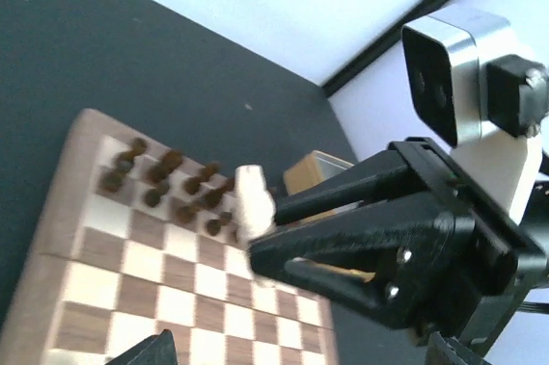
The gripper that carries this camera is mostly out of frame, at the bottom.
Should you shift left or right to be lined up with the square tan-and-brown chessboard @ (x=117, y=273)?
Left.
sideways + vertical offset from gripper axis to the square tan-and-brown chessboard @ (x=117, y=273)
13.1 cm to the left; 7.4 cm down.
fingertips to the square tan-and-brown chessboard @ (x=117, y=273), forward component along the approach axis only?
15.1 cm.
